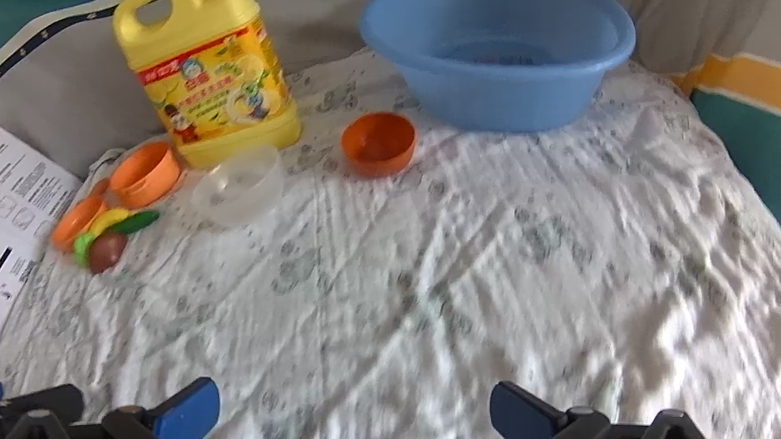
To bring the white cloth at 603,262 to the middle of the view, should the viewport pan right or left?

right

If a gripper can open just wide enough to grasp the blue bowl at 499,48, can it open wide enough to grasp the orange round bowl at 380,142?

yes

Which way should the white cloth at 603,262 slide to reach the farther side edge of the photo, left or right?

left

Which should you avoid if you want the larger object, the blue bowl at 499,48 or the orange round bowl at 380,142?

the orange round bowl

